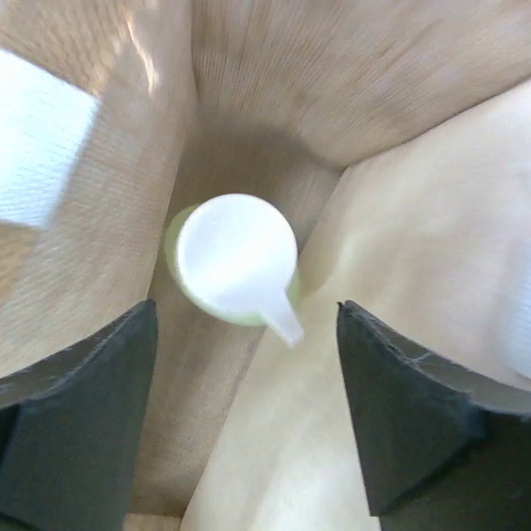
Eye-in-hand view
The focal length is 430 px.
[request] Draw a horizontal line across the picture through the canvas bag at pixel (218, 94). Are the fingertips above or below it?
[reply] below
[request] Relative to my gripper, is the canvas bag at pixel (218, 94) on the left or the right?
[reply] left
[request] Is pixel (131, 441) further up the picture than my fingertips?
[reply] no
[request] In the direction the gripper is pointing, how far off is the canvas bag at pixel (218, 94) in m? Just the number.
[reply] 0.169
